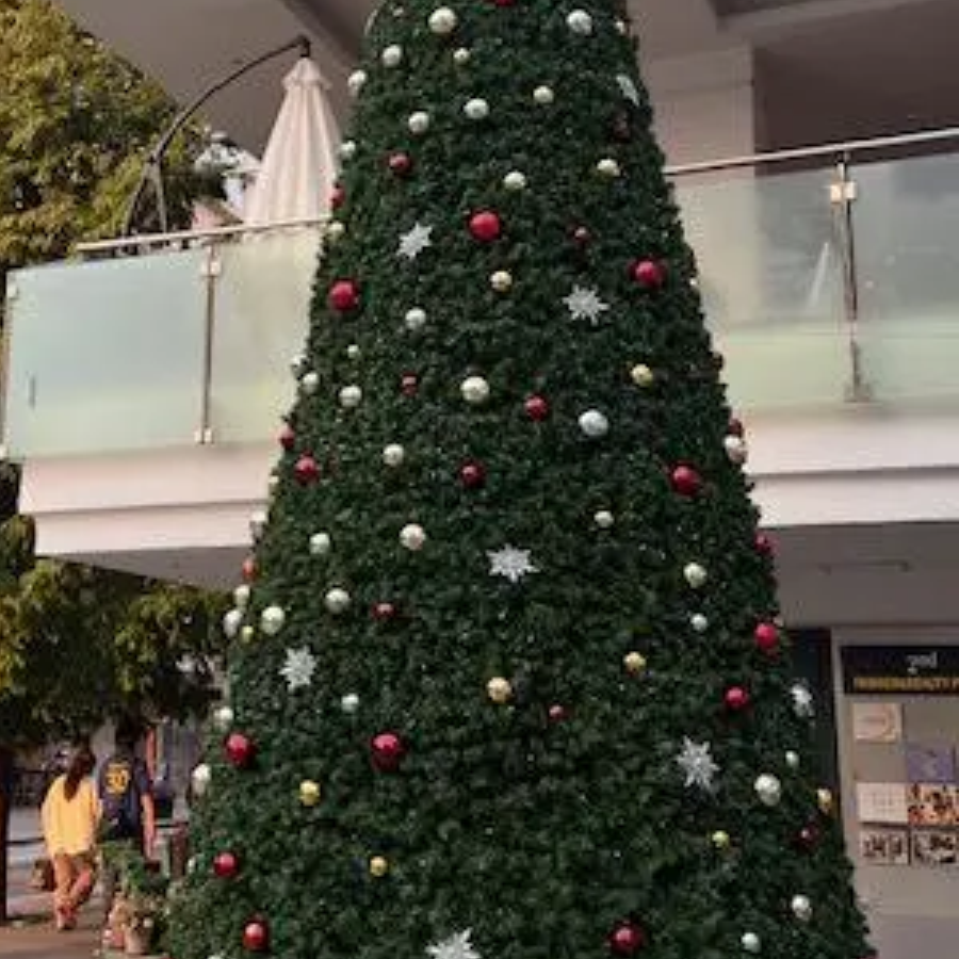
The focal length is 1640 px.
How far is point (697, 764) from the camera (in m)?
3.619
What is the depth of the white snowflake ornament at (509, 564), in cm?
375.4
